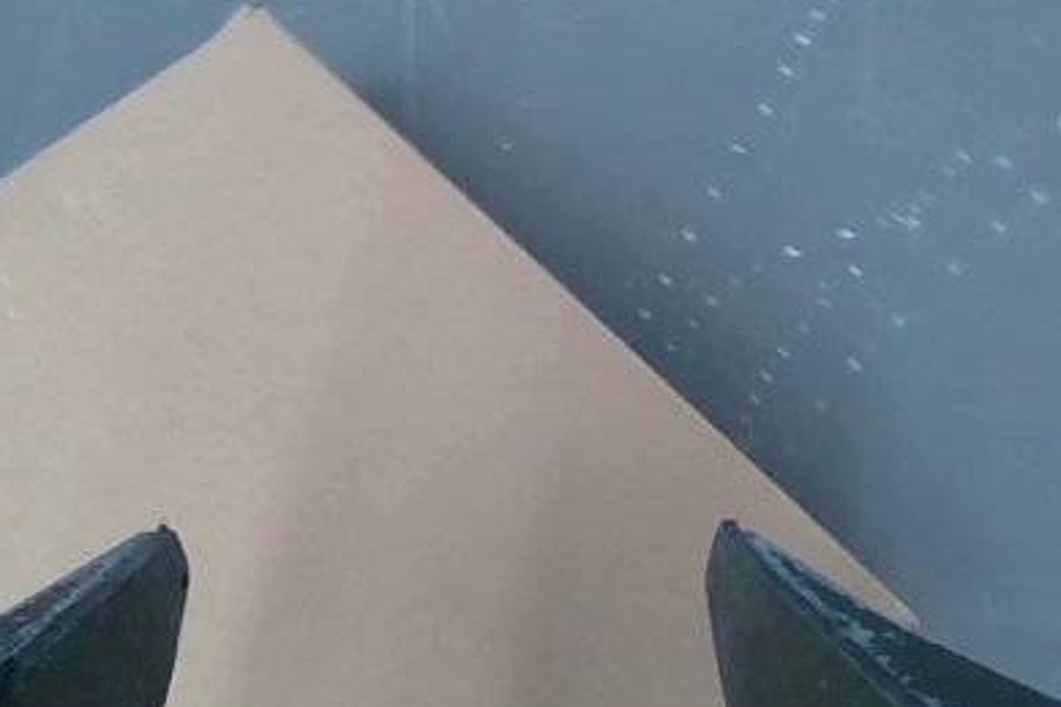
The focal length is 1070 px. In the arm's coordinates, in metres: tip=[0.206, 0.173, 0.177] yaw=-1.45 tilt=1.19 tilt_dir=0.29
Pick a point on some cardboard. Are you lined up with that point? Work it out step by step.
Cardboard: at (219, 320)
Going straight down, the gripper lands at: (586, 600)
Error right in the picture ≈ -0.093 m
Error up in the picture ≈ 0.073 m
Picture right, in the arm's axes = (cos(yaw), sin(yaw)) = (cos(-1.45), sin(-1.45)) = (0.121, -0.993)
Picture up, in the arm's axes = (-sin(yaw), cos(yaw)) = (0.993, 0.121)
Move = error right × picture right + error up × picture up = -0.093 × (0.121, -0.993) + 0.073 × (0.993, 0.121) = (0.061, 0.101) m
Goal = tip + move = (0.206, 0.173) + (0.061, 0.101) = (0.267, 0.274) m
Distance to move = √(0.061² + 0.101²) = 0.118 m
Lined up (within 0.02 m)? 0.118 ≥ 0.02, so no
